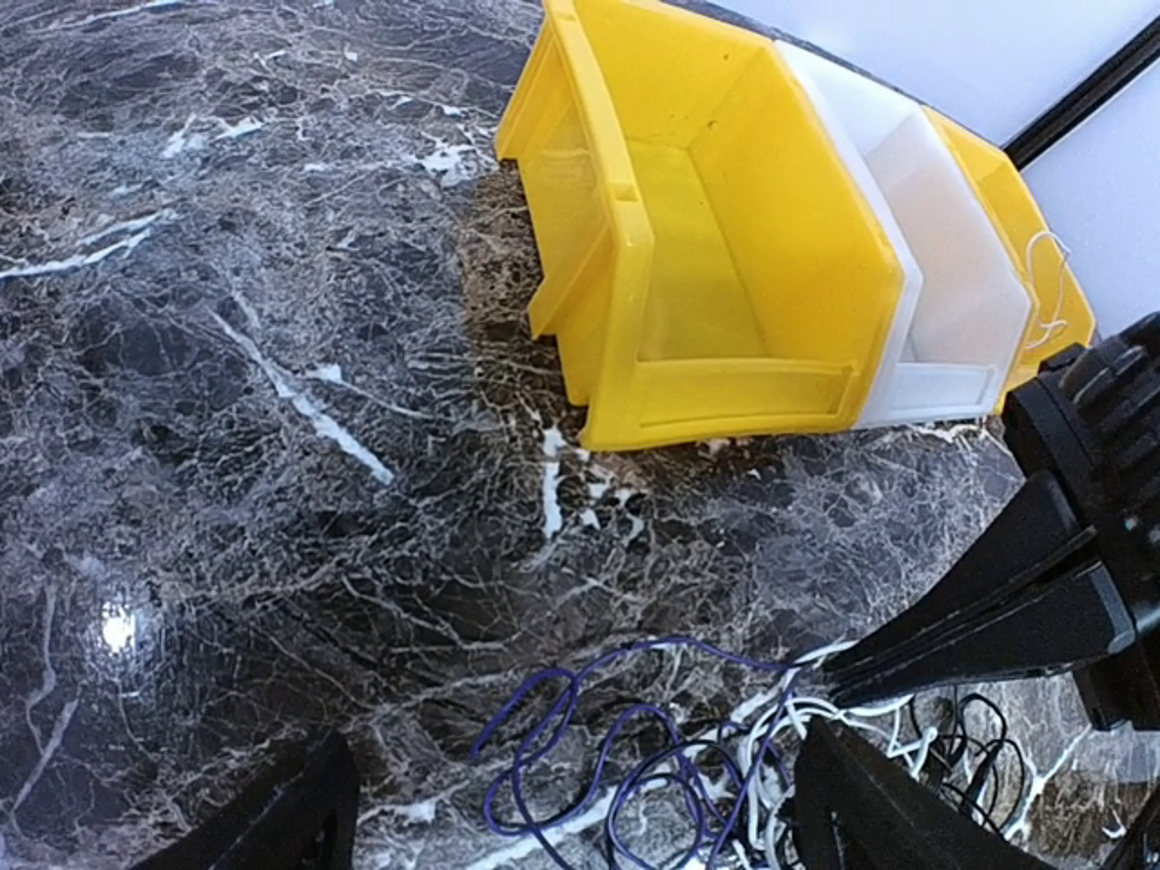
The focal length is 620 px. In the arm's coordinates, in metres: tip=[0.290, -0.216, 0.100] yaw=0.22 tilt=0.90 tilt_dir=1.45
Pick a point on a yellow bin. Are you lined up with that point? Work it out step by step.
Yellow bin: pixel (718, 290)
Where the gripper would land if lowered straight down: (462, 734)
Error right in the picture ≈ 0.105 m
Error up in the picture ≈ 0.179 m
Picture right, in the arm's axes = (cos(yaw), sin(yaw)) = (cos(0.22), sin(0.22)) = (0.976, 0.218)
Picture up, in the arm's axes = (-sin(yaw), cos(yaw)) = (-0.218, 0.976)
Move = error right · picture right + error up · picture up = 0.105 · (0.976, 0.218) + 0.179 · (-0.218, 0.976) = (0.063, 0.198) m
Target = tip + move = (0.290, -0.216) + (0.063, 0.198) = (0.353, -0.018) m
Distance to move = √(0.063² + 0.198²) = 0.208 m
Lined up (within 0.02 m)? 0.208 ≥ 0.02, so no
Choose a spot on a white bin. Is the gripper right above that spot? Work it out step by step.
White bin: pixel (965, 307)
Where the gripper would land if lowered straight down: (462, 734)
Error right in the picture ≈ 0.241 m
Error up in the picture ≈ 0.186 m
Picture right, in the arm's axes = (cos(yaw), sin(yaw)) = (cos(0.22), sin(0.22)) = (0.976, 0.218)
Picture up, in the arm's axes = (-sin(yaw), cos(yaw)) = (-0.218, 0.976)
Move = error right · picture right + error up · picture up = 0.241 · (0.976, 0.218) + 0.186 · (-0.218, 0.976) = (0.195, 0.234) m
Target = tip + move = (0.290, -0.216) + (0.195, 0.234) = (0.485, 0.018) m
Distance to move = √(0.195² + 0.234²) = 0.305 m
Lined up (within 0.02 m)? 0.305 ≥ 0.02, so no
